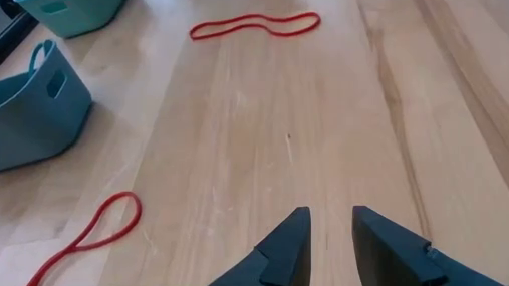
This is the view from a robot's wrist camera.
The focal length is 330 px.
To grasp the blue basket at [32, 106], the jaws have to slide left.
Along the gripper's pointing direction, the blue basket at [32, 106] lies ahead of the fingertips by 15.0 centimetres.
